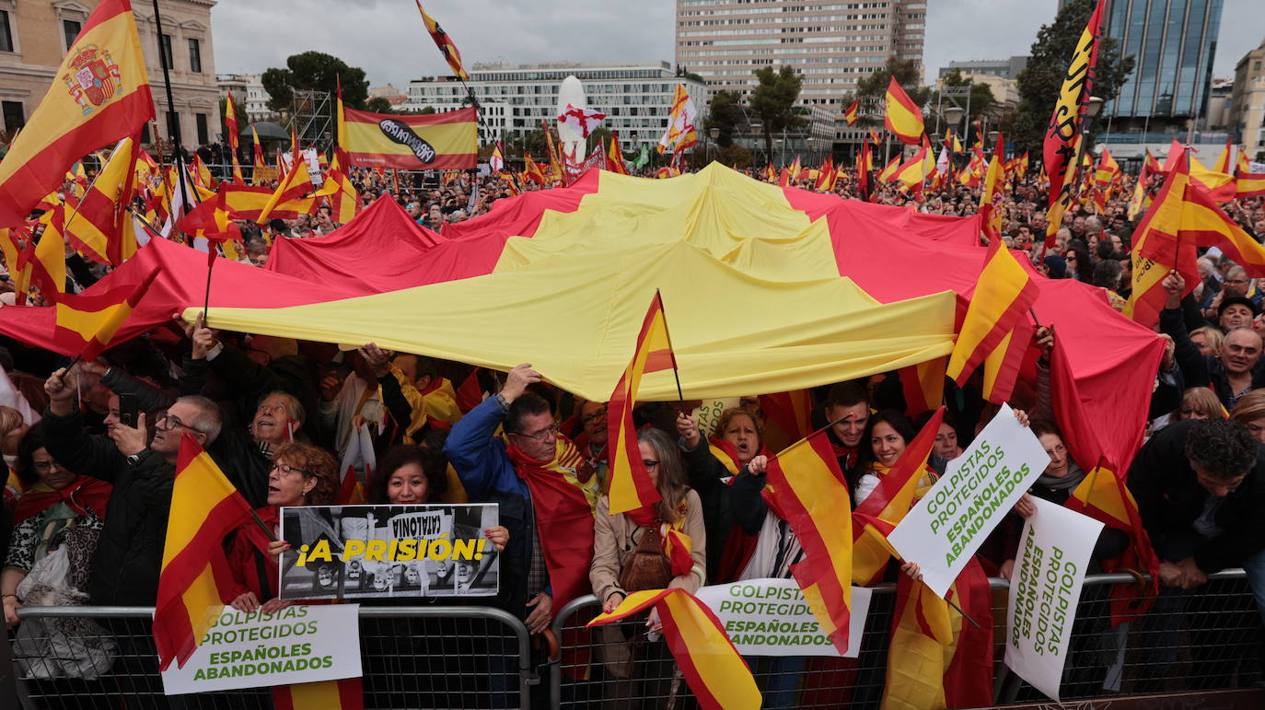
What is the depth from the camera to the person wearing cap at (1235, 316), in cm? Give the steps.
Edge pixels: (1217, 314), (1258, 314)
Real span across the view: about 32.7 cm
Apparent span = 1258 - 1217 = 41 px
Focal length: about 770 px
Depth = focal length * real span / apparent span = 770 * 32.7 / 41 = 614.1 cm
